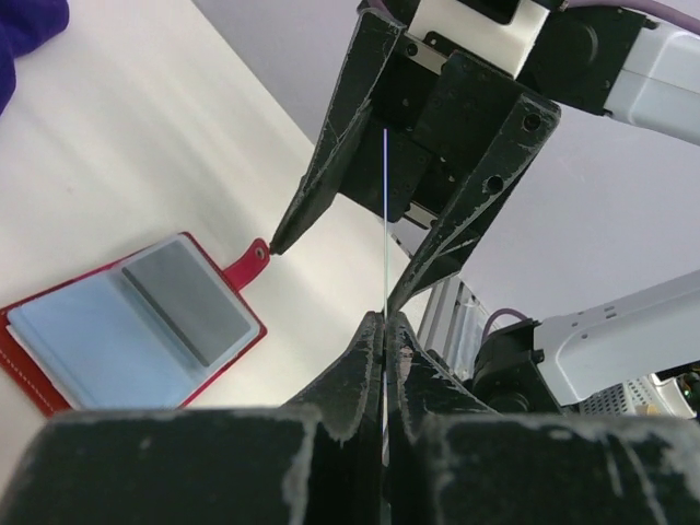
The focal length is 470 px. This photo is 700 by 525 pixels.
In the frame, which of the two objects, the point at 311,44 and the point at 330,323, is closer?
the point at 330,323

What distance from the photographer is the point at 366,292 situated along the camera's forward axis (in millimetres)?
526

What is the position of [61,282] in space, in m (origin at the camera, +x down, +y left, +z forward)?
(0.012, 0.171, 0.296)

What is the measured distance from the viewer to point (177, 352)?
1.039 ft

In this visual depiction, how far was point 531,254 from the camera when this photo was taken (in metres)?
0.672

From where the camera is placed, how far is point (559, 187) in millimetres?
610

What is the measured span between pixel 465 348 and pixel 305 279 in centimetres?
26.9

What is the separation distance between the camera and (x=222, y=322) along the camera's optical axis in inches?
13.81

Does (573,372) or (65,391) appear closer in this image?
(65,391)

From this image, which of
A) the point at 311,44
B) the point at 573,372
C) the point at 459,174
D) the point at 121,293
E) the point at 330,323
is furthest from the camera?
the point at 311,44

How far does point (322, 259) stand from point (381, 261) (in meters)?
0.110

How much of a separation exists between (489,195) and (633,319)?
0.210 m

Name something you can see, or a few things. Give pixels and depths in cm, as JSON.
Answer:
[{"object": "card", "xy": [184, 301], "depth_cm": 33.7}]

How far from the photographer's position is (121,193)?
364 millimetres

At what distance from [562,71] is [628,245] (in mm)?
448

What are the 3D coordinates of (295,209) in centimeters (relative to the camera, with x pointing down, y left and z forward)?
(-2.4, 2.4, 21.8)

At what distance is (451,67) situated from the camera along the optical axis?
0.723ft

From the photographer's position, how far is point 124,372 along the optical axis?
286 mm
